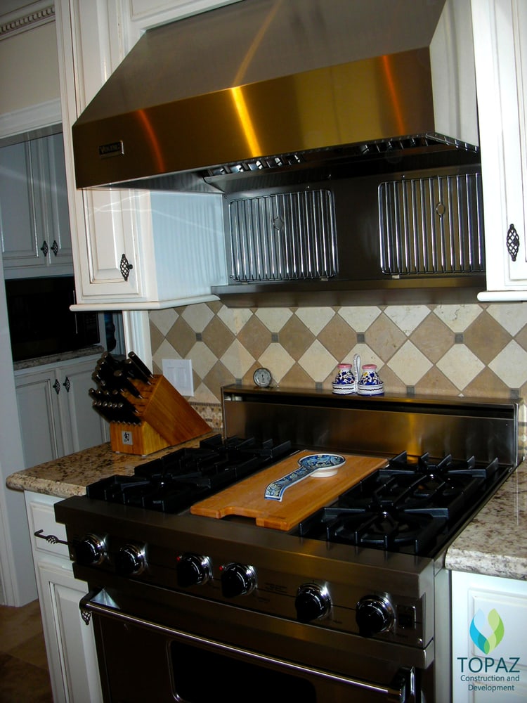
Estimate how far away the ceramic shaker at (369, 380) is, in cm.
200.2
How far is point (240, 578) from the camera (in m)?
1.407
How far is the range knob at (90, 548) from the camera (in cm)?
163.7
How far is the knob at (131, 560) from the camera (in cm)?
156.7
